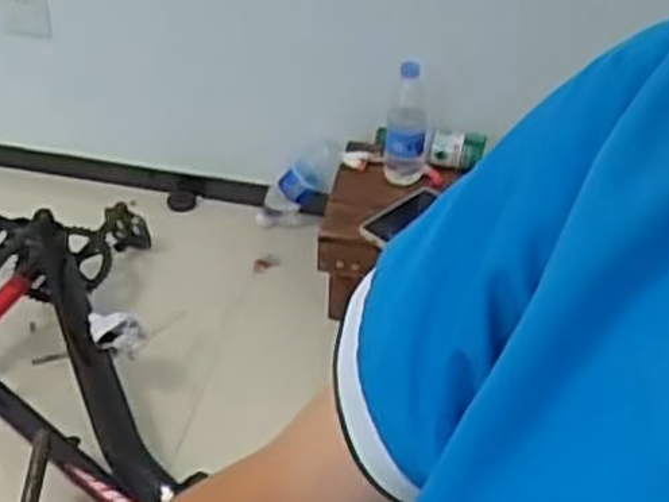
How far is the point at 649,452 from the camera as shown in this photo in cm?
24.7

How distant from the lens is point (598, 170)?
0.268 metres

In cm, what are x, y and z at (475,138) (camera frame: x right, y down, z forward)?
(24.9, -19.9, 161.8)

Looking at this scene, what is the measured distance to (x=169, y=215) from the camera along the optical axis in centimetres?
174.5

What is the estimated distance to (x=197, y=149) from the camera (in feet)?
5.814

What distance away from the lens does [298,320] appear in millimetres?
1545

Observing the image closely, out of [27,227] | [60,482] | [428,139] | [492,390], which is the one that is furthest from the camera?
[428,139]

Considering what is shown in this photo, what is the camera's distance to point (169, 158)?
178.5 centimetres

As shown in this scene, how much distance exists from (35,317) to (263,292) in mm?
377

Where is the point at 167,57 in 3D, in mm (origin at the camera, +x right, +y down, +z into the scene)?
(-283, -329, 1571)

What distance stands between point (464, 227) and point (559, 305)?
6.2cm

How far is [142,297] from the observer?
5.096 ft

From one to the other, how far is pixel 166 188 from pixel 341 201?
457mm

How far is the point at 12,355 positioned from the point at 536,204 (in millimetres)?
1350

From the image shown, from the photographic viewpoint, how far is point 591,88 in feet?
0.958

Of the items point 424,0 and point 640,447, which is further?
point 424,0

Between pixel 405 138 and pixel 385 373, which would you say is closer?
pixel 385 373

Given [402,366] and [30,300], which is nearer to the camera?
[402,366]

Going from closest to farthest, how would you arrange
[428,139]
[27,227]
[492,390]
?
[492,390]
[27,227]
[428,139]

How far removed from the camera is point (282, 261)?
1667mm

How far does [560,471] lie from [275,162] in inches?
59.24

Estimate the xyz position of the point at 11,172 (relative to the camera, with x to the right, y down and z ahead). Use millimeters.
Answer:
(-636, -155, 1830)

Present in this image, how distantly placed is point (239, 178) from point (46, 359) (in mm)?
526
